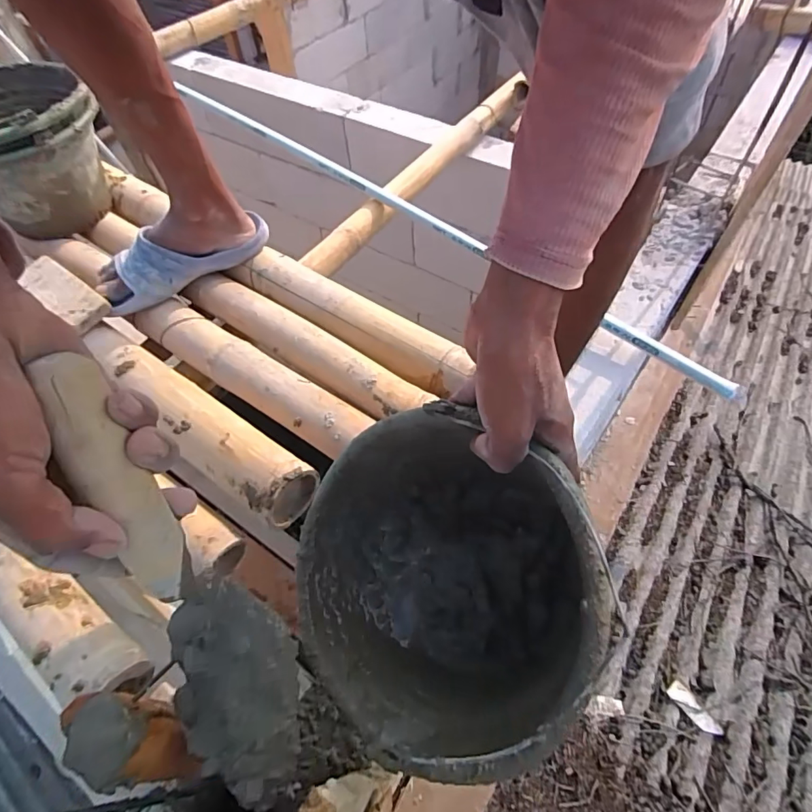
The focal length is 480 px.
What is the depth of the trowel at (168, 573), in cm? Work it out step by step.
Endpoints: (89, 356), (137, 781)
True size ~ 24.5 cm
Size in the image = sqrt((137 - 89)**2 + (781 - 356)**2) = 428 px
Distance from the camera = focal length * true size / size in the image = 480 * 24.5 / 428 = 27.5 cm
